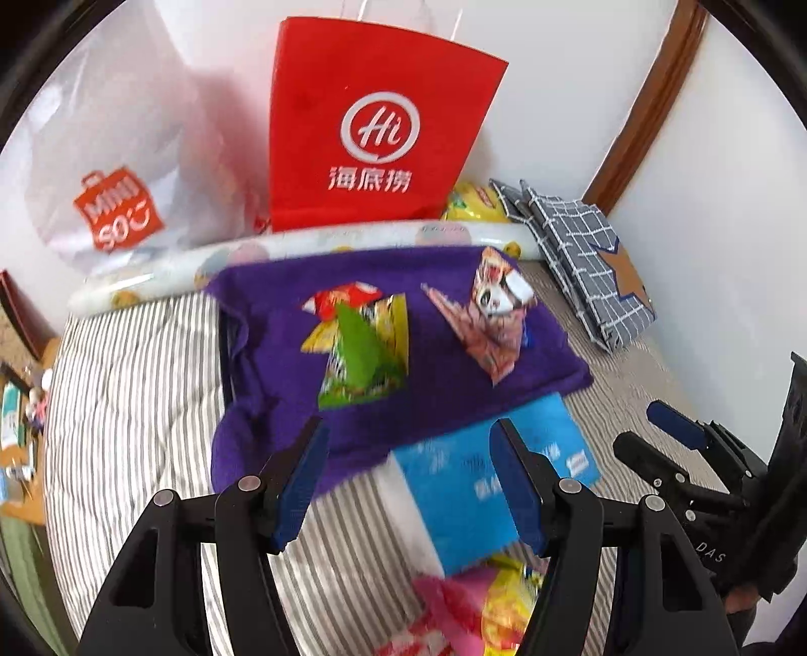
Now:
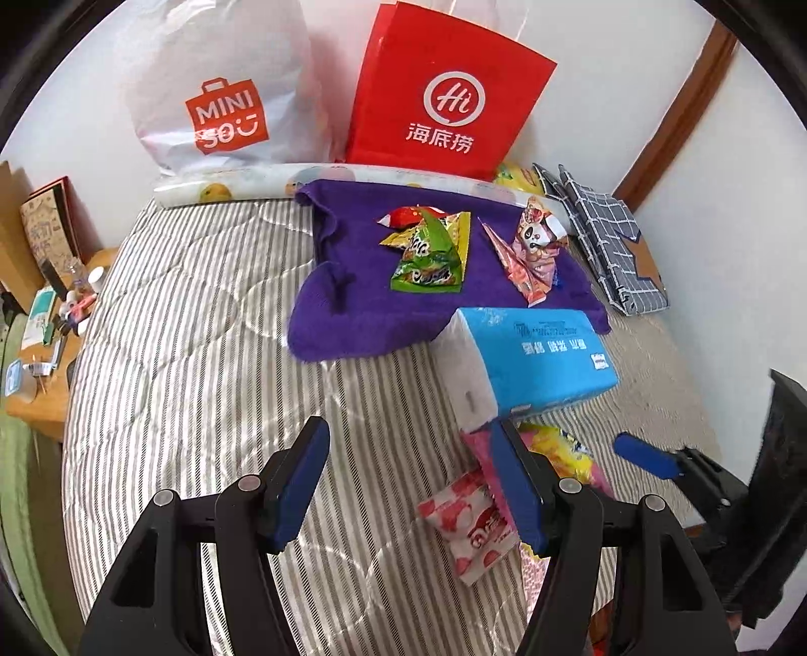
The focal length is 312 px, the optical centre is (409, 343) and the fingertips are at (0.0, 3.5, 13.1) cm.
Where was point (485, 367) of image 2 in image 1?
[428, 532]
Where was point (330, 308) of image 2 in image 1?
[249, 453]
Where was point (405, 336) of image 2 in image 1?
[341, 471]
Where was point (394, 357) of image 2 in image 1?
[332, 494]
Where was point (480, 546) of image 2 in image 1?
out of view
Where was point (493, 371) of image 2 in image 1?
[438, 533]
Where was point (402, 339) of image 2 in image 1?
[339, 474]
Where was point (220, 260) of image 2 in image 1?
[140, 389]
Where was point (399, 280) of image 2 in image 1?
[327, 397]
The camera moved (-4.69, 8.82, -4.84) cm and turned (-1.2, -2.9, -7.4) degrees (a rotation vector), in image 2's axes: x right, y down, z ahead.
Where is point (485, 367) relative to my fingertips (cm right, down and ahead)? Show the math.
Match in image 1: (428, 532)
Lens distortion: too large to triangulate
Depth by eye ≈ 20.4 cm
Right of the camera = (x - centre x) * depth / focal length = (485 - 409) * 20.4 / 312 = 5.0 cm
Down from the camera = (y - centre y) * depth / focal length = (367 - 343) * 20.4 / 312 = 1.6 cm
Offset = (right, down, depth) - fingertips = (5.0, 1.6, 20.4) - (0.0, 3.5, 13.1) = (5.0, -1.9, 7.3) cm
Between the fingers? no
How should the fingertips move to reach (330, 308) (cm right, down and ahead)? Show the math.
Match in image 1: (249, 453)
Lens distortion: too large to triangulate
Depth by eye ≈ 22.2 cm
Right of the camera ≈ -5.8 cm
Down from the camera ≈ -2.6 cm
Offset = (right, down, depth) - fingertips = (-5.8, -2.6, 22.2) - (0.0, 3.5, 13.1) = (-5.8, -6.1, 9.1) cm
Between the fingers? no
